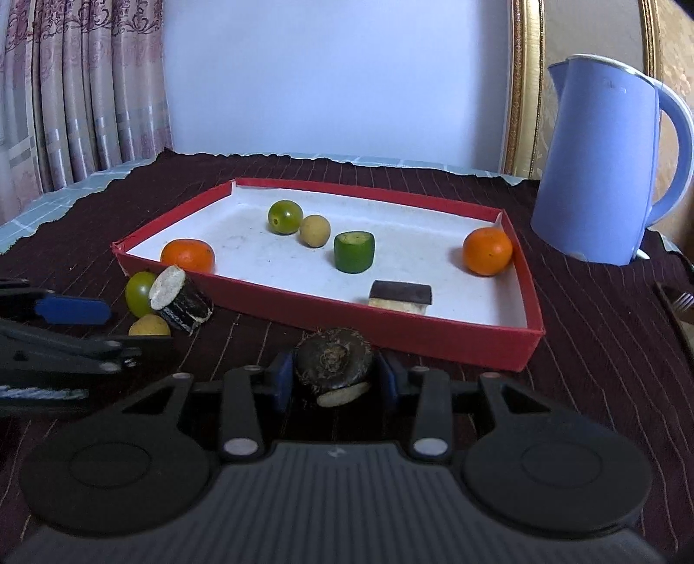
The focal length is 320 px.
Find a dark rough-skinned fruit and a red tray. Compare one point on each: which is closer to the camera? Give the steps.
Dark rough-skinned fruit: at (332, 362), depth: about 12.7 cm
Red tray: at (433, 342), depth: about 16.9 cm
Comparison: 12.7 < 16.9
Closer to the camera: dark rough-skinned fruit
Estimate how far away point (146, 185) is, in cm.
51.1
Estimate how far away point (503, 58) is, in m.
0.59
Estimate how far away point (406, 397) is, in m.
0.09
